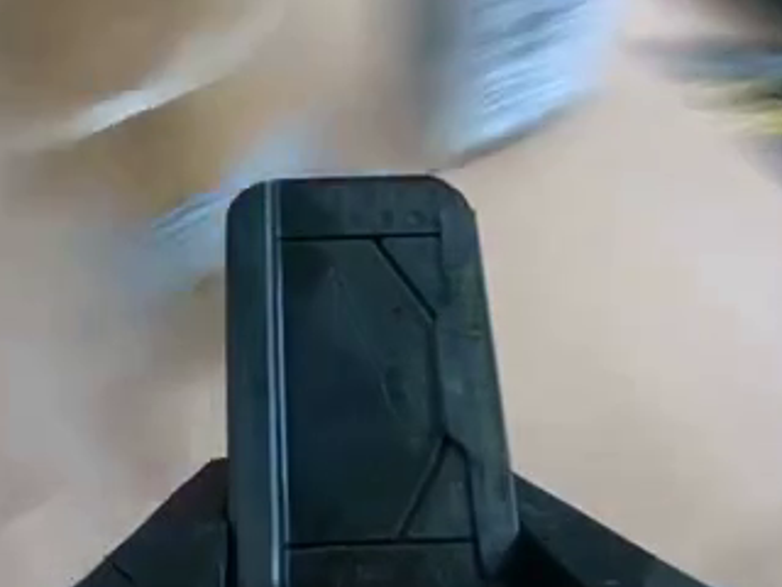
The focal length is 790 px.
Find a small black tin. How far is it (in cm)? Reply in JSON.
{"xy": [375, 380], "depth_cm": 8.7}
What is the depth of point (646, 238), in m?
0.23
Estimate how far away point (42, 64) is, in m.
0.48
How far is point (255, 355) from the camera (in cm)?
8.8
